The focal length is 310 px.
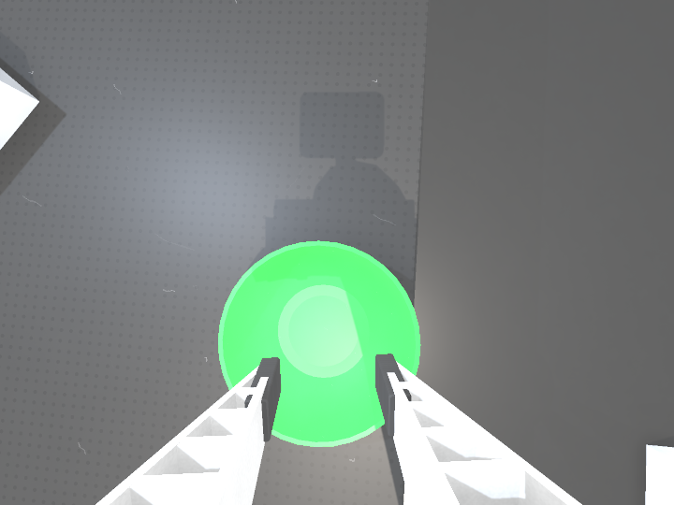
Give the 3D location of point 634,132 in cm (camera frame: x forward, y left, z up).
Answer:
(101.5, -97.8, 39.6)

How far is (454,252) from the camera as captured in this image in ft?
3.387

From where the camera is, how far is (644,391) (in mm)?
975

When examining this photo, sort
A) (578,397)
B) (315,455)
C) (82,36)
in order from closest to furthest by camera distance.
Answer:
(315,455) → (82,36) → (578,397)

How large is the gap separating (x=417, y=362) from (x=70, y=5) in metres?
0.404

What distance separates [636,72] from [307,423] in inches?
58.41

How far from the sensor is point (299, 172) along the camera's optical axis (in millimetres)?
246

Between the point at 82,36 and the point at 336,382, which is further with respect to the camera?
the point at 82,36

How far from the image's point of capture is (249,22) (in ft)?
0.837

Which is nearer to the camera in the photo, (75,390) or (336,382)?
(336,382)

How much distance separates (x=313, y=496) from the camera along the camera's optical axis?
233mm

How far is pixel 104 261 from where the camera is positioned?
25.3 centimetres

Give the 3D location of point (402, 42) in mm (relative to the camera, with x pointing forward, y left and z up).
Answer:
(246, -52, 168)

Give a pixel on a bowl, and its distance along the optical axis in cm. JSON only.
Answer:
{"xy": [319, 337], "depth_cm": 23.5}

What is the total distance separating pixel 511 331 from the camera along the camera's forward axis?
1008mm

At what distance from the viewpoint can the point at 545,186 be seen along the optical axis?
1.025 metres

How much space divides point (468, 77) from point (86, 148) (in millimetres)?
1158

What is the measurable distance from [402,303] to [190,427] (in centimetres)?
14.5
